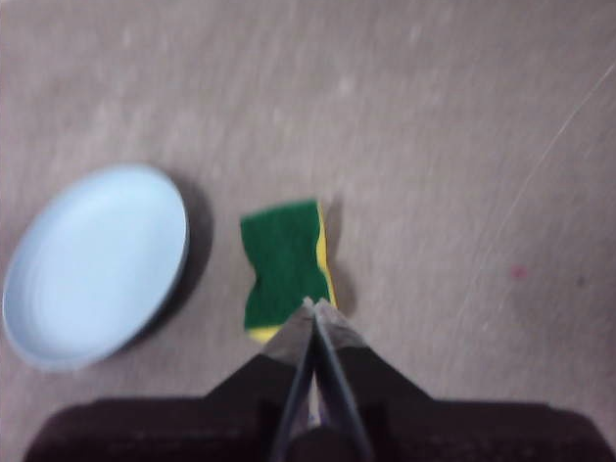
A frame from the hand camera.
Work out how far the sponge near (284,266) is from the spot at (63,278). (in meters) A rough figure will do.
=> The distance is about 0.25 m.
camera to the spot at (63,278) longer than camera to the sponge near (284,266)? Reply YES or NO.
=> YES.
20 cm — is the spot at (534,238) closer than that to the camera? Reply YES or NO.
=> NO.
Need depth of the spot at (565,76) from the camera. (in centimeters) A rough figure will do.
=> That's 35 cm.
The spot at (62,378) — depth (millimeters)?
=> 394 mm.
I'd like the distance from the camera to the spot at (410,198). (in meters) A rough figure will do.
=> Estimated at 0.35 m.
